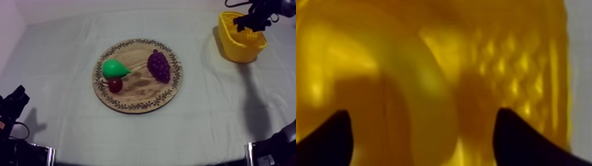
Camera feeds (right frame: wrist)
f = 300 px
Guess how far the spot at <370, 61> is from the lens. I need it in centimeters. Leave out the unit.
22.1
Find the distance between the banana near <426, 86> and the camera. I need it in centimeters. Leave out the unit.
22.8
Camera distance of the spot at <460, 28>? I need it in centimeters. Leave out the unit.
22.6
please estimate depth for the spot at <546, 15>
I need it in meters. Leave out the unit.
0.155
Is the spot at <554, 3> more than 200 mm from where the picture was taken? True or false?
false
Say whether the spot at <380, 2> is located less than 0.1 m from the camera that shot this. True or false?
false
